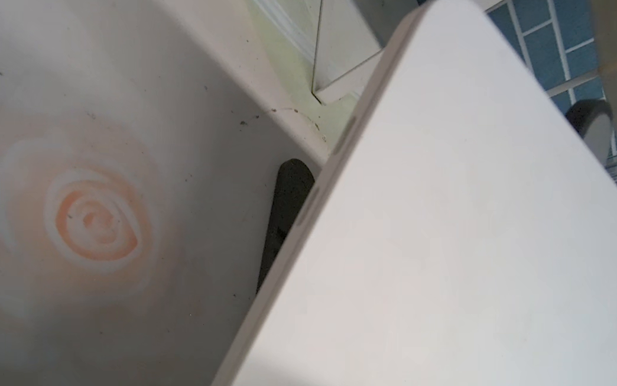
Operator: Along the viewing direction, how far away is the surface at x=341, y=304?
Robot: 7.3 cm
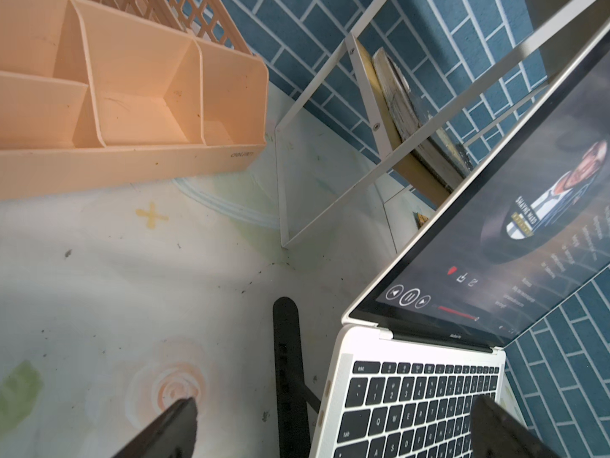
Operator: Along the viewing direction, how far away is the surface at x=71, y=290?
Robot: 19.8 cm
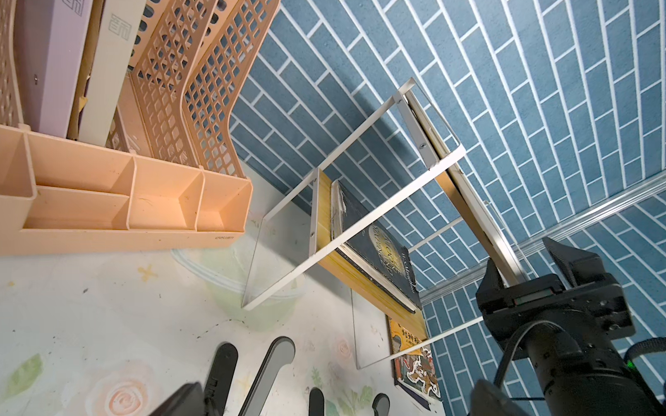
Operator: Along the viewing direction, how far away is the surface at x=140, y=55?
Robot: 47.8 cm
